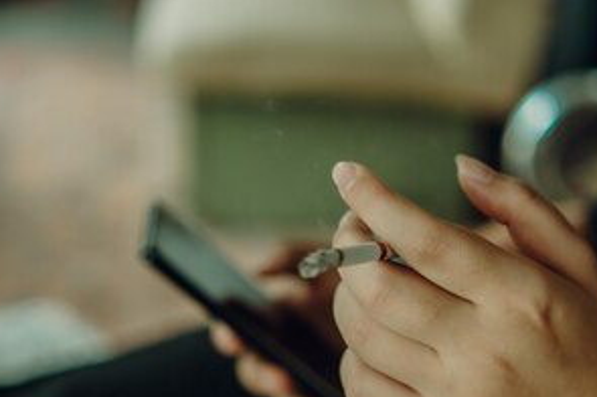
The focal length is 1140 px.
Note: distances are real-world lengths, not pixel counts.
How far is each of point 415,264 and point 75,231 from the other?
1715 millimetres

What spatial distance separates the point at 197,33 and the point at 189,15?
7 centimetres

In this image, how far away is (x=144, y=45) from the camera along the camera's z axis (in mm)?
2129

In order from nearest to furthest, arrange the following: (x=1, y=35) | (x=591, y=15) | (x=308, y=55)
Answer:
(x=308, y=55), (x=591, y=15), (x=1, y=35)

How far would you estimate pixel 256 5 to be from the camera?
6.77ft

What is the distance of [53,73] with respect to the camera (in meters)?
2.94

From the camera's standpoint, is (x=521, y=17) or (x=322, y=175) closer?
(x=322, y=175)

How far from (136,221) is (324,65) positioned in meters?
0.52

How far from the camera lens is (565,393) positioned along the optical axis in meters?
0.58

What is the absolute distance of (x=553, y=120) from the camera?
5.21 feet

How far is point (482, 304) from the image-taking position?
562 mm

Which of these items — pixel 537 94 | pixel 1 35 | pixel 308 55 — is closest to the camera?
pixel 537 94

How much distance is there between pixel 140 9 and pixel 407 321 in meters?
2.97

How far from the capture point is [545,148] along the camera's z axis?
1.59 m

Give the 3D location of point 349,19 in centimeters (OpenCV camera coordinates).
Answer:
(9, -32, 206)

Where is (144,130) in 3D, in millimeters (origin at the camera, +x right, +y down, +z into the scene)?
(-361, -159, 2663)

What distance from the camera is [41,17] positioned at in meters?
3.30

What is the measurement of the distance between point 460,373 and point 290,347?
31cm

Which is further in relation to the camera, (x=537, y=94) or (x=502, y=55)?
(x=502, y=55)

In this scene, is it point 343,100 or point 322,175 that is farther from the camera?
point 343,100

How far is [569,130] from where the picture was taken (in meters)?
1.61

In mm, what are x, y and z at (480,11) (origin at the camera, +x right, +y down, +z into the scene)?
(319, -328, 2005)

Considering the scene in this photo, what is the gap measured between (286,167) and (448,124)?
0.41 m
